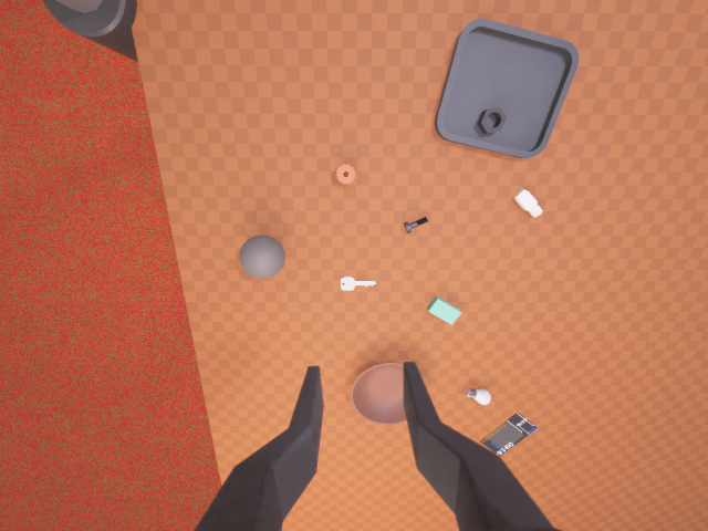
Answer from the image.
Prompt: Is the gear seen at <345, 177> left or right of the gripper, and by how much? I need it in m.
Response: From here, 0.01 metres left.

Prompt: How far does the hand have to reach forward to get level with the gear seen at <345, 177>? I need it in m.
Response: Roughly 0.30 metres.

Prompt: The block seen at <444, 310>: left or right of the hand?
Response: Confirmed: right.

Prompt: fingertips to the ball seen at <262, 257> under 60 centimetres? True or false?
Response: true

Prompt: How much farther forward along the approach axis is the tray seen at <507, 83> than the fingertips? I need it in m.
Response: Approximately 0.32 metres.

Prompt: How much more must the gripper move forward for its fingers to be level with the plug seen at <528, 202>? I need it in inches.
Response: The plug seen at <528, 202>: 12 inches.

